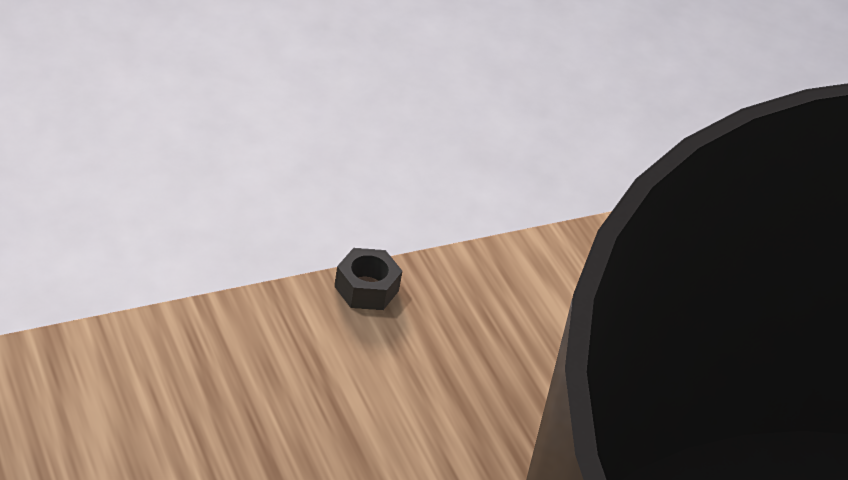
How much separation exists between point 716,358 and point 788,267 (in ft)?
0.080

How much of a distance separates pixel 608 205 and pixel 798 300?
1.054 metres

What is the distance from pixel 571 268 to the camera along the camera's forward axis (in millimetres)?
362

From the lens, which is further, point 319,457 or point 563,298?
point 563,298

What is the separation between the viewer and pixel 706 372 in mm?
303

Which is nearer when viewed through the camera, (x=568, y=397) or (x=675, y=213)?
(x=568, y=397)

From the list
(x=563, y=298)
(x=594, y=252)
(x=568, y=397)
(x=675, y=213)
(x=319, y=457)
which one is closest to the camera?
(x=568, y=397)

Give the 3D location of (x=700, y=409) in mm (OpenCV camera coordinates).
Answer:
(57, 35, 312)

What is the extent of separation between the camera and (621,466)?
12.07 inches

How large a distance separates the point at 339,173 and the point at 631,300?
1078 mm

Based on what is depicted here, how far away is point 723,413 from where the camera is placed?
31.6cm

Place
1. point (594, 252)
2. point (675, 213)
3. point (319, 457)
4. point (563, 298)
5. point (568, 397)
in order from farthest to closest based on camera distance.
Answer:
point (563, 298) > point (319, 457) > point (675, 213) > point (594, 252) > point (568, 397)

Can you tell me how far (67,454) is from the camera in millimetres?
302

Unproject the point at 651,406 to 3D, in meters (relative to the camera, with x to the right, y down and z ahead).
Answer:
(0.045, 0.033, 0.299)

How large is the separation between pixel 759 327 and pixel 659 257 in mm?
51

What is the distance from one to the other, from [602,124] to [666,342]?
1.162 metres

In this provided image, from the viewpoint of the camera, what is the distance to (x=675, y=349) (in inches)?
11.41

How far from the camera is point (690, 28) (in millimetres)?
1573

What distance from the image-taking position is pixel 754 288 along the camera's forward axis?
0.291 m

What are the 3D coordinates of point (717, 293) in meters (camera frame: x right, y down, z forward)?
(0.055, 0.010, 0.285)

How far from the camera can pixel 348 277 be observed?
13.35 inches

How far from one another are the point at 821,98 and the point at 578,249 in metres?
0.114

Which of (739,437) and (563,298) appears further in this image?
(563,298)
